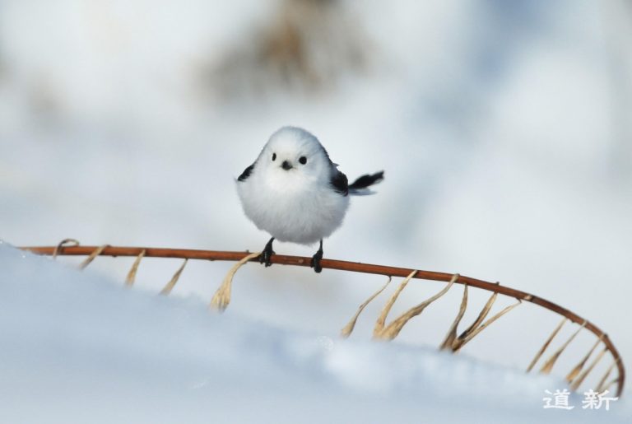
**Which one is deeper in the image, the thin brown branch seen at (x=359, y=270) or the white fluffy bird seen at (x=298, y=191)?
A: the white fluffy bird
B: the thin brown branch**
A

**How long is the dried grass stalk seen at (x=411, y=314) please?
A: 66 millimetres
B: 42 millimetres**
B

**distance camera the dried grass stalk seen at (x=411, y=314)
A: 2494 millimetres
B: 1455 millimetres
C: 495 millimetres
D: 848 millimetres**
C

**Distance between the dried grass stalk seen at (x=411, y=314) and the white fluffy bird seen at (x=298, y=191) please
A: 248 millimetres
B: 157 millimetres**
B

